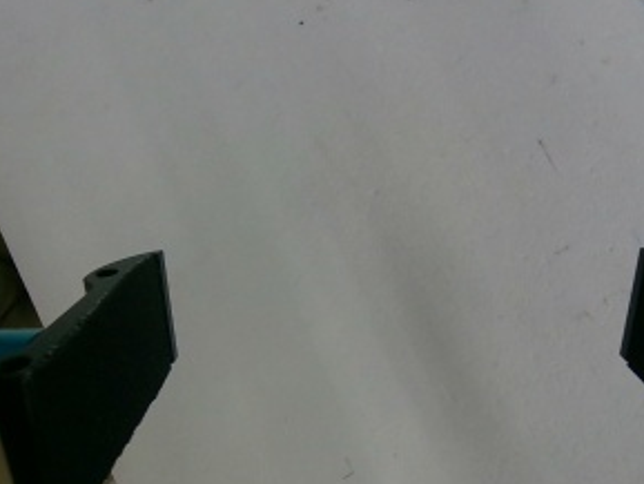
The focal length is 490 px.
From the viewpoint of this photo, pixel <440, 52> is 205 millimetres away.
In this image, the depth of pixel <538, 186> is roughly 196 millimetres.
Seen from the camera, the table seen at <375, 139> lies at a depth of 209 millimetres.
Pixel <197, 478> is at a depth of 220 millimetres.
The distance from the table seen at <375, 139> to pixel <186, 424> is 153 millimetres.
